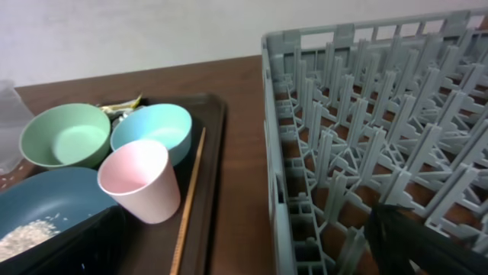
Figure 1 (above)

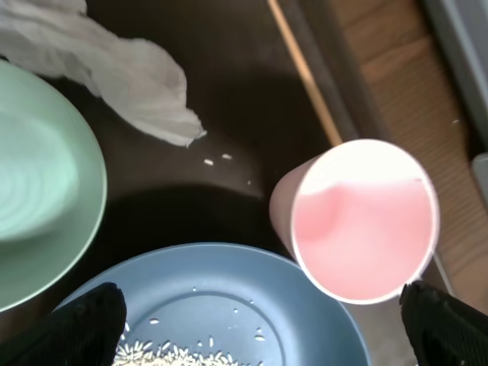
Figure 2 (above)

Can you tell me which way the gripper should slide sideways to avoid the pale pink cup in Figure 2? Left.
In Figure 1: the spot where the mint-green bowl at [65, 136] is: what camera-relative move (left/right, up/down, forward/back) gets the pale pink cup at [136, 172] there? Left 16.5 centimeters, then up 4.5 centimeters, then forward 10.4 centimeters.
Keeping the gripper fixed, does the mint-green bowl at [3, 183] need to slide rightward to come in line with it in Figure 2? Yep.
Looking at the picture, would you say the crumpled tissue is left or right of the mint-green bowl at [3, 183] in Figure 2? Right.
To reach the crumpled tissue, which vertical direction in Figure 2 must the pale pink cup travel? Up.
